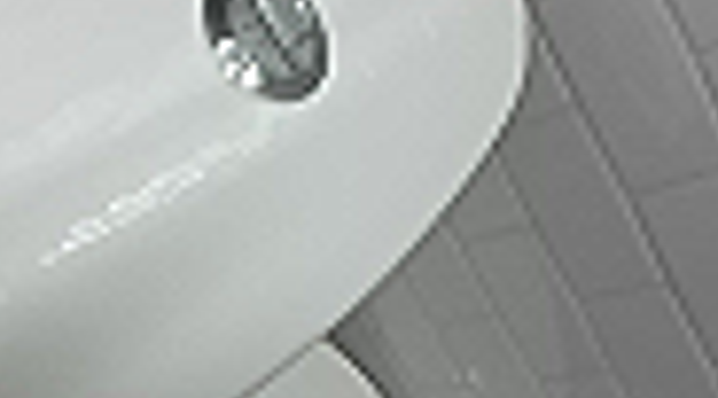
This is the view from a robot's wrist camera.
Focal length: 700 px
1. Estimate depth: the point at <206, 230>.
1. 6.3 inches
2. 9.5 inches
2.
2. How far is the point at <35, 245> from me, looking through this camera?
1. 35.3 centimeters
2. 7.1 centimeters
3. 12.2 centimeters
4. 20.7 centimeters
4.
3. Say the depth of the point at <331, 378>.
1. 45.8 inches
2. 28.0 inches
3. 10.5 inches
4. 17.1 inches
2.
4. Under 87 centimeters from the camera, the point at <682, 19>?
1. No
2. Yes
2.
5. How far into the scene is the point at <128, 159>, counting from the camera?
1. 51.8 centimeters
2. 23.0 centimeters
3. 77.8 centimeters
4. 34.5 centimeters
2.
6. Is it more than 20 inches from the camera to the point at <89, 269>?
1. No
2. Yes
1.
